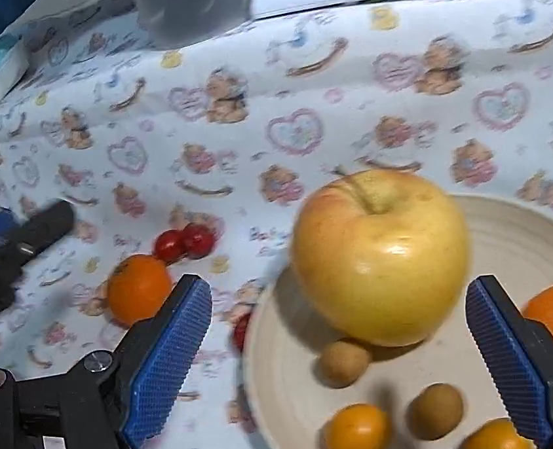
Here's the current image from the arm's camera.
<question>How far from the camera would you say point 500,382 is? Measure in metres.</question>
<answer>0.082 metres.</answer>
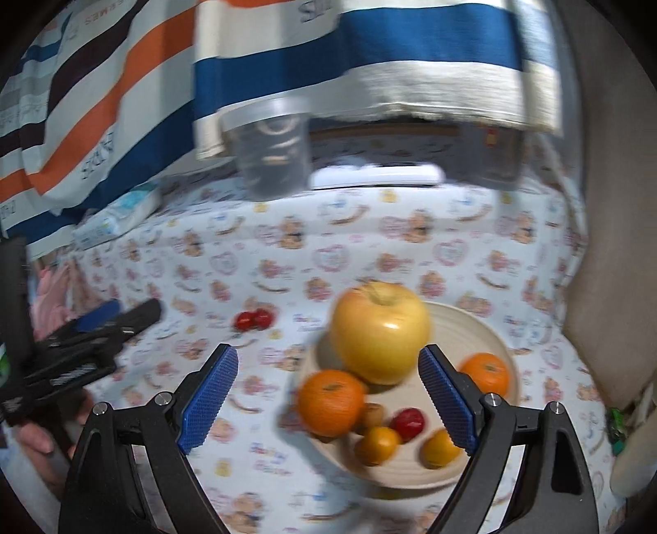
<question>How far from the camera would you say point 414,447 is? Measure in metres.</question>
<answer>0.152 metres.</answer>
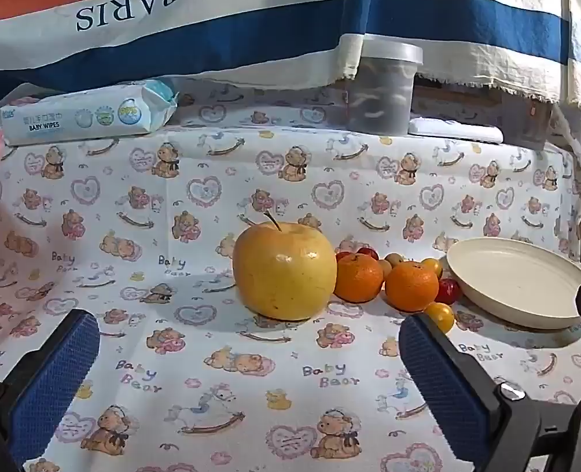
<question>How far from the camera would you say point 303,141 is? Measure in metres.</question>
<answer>0.358 metres.</answer>
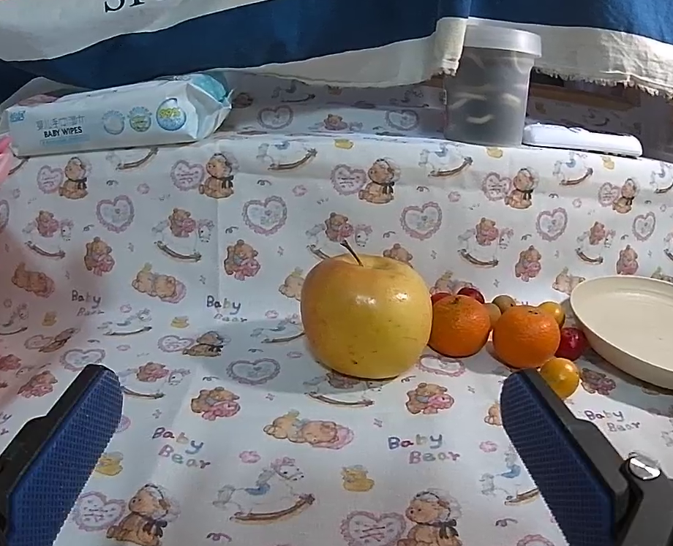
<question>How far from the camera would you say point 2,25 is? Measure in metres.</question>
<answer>0.270 metres.</answer>
